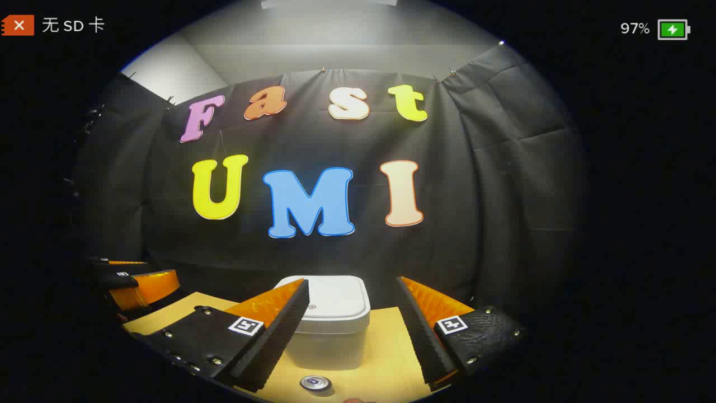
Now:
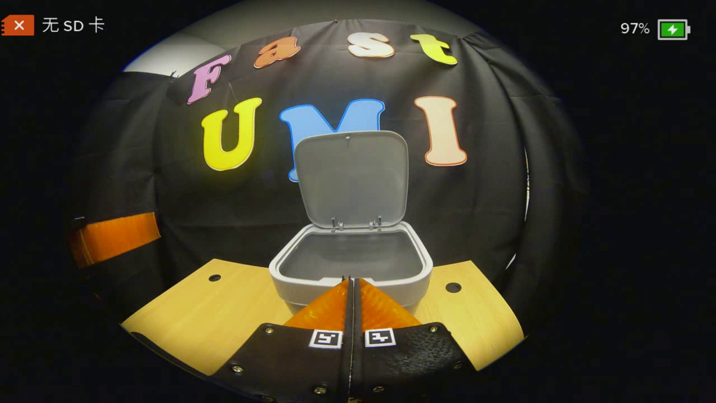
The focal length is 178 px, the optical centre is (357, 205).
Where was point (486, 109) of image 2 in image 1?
[447, 169]
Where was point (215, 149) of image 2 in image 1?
[204, 197]
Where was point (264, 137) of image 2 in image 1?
[249, 196]
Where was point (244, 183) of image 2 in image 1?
[228, 231]
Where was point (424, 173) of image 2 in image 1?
[385, 232]
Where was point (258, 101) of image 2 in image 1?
[245, 158]
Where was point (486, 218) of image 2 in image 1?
[444, 267]
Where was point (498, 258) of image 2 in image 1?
[458, 294]
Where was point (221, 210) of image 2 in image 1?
[207, 252]
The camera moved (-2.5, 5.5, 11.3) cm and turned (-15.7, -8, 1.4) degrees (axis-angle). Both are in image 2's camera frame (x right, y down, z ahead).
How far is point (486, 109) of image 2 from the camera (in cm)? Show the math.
Match in image 1: (447, 169)
Lens distortion: too large to triangulate
Depth ≈ 46.9 cm
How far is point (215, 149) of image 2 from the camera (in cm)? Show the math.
Match in image 1: (204, 197)
Lens distortion: too large to triangulate
Depth ≈ 48.3 cm
